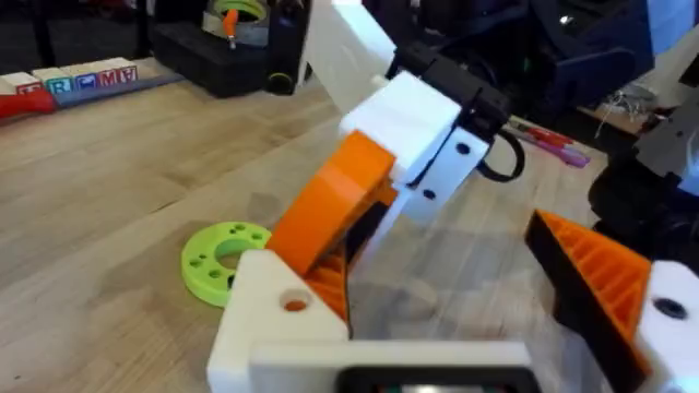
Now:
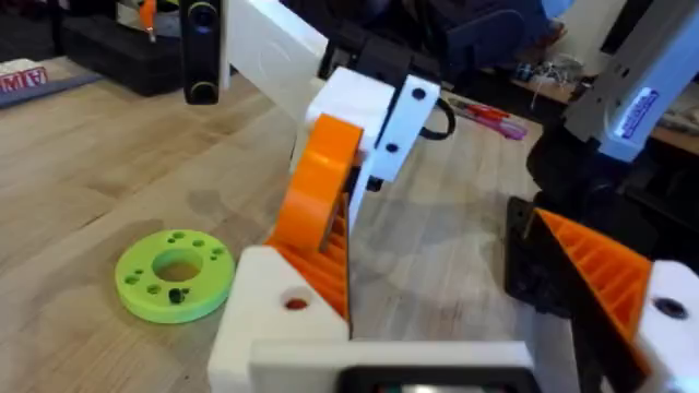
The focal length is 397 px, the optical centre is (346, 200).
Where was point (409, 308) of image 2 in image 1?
[452, 324]
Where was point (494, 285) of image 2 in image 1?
[542, 311]
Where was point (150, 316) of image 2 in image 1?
[208, 298]
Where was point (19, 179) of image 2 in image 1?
[106, 163]
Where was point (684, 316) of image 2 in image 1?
on the gripper
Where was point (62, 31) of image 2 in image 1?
[152, 34]
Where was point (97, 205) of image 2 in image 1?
[170, 193]
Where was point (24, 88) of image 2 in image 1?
[117, 84]
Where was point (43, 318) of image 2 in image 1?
[117, 288]
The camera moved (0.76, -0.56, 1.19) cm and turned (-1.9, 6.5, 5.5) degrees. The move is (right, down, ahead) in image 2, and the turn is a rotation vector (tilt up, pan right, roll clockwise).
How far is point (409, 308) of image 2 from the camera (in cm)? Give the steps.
Match in image 1: (452, 324)
Lens distortion: small
Corrected for the turn = (452, 324) rotated by (1.9, -6.5, -5.5) degrees = (415, 299)
Disparity in y = 299 - 308 = -9 px, too small to triangulate
Estimated depth ≈ 36.9 cm
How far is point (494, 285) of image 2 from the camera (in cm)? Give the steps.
Match in image 1: (542, 311)
Lens distortion: small
Corrected for the turn = (542, 311) rotated by (1.9, -6.5, -5.5) degrees = (496, 276)
Disparity in y = 276 - 285 = -9 px, too small to triangulate
Estimated depth ≈ 42.2 cm
